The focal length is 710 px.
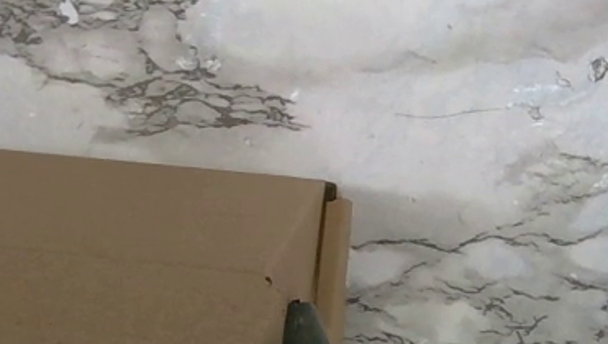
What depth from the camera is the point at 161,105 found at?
25.5 cm

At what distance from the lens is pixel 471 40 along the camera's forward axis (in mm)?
245

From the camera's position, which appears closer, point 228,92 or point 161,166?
point 161,166

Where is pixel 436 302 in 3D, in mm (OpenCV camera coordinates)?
(47, 46, 249)

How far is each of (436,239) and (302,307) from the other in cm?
12.3

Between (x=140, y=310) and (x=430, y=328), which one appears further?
(x=430, y=328)

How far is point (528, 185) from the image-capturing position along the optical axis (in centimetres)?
24.5

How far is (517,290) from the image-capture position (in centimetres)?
24.6

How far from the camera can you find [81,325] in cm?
10.9

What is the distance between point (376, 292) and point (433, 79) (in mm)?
76

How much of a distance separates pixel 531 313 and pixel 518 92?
77 millimetres

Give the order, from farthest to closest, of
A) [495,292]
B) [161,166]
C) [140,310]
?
[495,292] > [161,166] > [140,310]

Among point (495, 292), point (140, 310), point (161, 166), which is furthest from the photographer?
point (495, 292)

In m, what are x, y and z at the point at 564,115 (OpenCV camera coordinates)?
(0.089, -0.019, 0.243)

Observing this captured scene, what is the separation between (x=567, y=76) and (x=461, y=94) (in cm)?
3.6

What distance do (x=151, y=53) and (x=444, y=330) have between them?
0.142 meters

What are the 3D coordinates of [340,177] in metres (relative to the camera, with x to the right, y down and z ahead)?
(0.013, 0.002, 0.250)

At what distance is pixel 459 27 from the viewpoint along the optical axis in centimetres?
24.5

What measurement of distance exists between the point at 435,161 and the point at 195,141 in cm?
8.4

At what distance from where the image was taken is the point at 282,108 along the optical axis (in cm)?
25.1

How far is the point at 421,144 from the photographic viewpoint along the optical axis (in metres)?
0.247

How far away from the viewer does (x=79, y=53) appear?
257 millimetres
